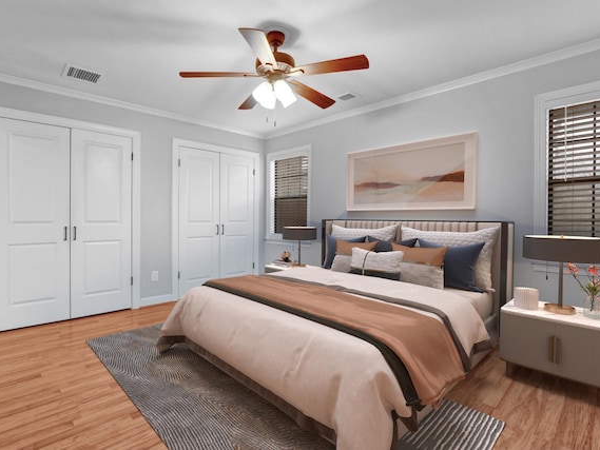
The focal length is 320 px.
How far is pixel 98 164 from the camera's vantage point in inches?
147

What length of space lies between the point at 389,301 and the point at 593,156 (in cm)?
214

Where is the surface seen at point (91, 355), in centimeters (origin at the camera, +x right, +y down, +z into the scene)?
(-178, 111, 268)

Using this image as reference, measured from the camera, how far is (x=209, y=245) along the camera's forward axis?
4833mm

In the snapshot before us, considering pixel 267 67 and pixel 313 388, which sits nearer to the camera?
pixel 313 388

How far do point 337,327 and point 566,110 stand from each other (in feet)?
9.19

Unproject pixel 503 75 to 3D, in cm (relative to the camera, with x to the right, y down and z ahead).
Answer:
(189, -140, 313)

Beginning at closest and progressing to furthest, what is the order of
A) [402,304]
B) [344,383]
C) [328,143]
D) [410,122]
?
[344,383] → [402,304] → [410,122] → [328,143]

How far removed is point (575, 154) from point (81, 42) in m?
4.18

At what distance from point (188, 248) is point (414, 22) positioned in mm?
3753

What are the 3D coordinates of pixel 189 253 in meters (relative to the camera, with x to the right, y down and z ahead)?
(-1.61, 0.41, 4.61)

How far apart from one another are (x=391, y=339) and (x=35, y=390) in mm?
2391

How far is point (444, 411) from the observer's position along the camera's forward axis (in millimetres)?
2022

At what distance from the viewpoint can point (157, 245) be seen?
14.0 ft

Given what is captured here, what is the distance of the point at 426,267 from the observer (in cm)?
284

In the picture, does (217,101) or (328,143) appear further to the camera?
(328,143)

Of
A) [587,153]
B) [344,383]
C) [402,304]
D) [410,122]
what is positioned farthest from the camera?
[410,122]

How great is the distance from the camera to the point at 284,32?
2.48 meters

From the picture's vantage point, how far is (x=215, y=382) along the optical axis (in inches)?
90.5

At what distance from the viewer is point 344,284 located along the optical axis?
2764 millimetres

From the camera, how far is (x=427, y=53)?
9.30 feet

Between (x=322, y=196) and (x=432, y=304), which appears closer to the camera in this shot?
(x=432, y=304)

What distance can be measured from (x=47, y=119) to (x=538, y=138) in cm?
484
